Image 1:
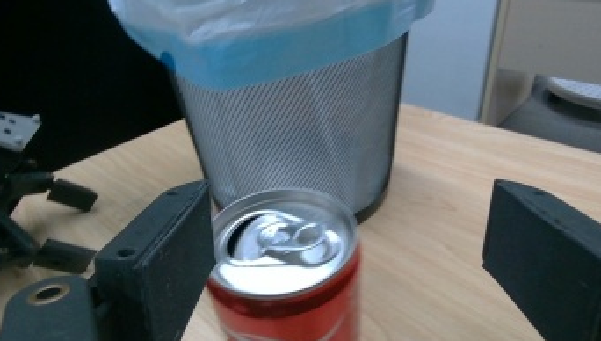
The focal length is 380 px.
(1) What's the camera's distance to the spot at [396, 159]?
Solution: Approx. 44.5 centimetres
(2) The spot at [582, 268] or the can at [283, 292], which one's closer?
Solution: The spot at [582, 268]
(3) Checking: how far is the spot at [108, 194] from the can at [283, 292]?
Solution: Approx. 39.0 centimetres
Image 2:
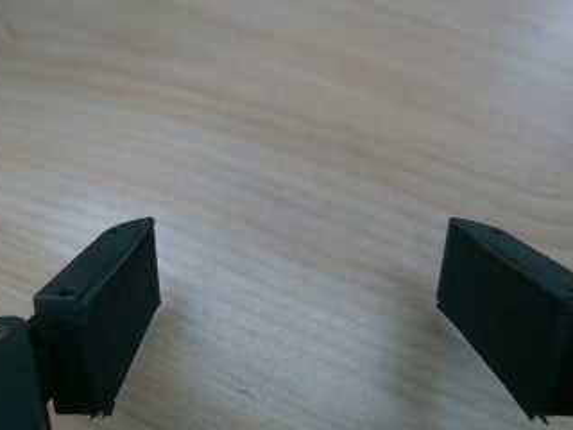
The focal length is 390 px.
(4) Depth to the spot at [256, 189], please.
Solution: Approx. 13.2 centimetres
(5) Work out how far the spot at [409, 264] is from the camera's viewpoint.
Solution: Approx. 12.3 centimetres
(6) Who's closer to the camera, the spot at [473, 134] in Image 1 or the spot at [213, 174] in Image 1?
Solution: The spot at [213, 174] in Image 1
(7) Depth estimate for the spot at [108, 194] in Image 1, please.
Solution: Approx. 44.3 centimetres
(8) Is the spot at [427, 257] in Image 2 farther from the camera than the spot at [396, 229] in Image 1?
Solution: No
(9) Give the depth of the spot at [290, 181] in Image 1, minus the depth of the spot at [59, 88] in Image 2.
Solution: 16.2 centimetres
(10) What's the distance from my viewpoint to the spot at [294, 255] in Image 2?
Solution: Approx. 12.2 centimetres
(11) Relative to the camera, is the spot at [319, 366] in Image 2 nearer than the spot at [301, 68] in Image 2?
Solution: Yes
